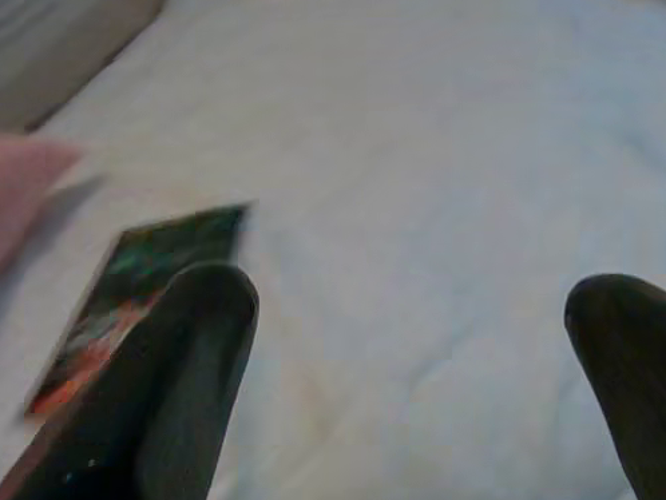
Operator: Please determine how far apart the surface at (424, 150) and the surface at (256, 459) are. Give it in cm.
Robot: Roughly 29.9 centimetres
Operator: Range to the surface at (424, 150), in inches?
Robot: Roughly 19.4 inches
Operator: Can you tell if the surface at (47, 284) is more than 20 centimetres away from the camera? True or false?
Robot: True
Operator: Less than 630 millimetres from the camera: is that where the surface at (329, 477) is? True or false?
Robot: True
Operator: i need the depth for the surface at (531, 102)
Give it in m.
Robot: Roughly 0.494 metres
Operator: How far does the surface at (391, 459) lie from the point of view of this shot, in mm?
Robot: Roughly 307 millimetres
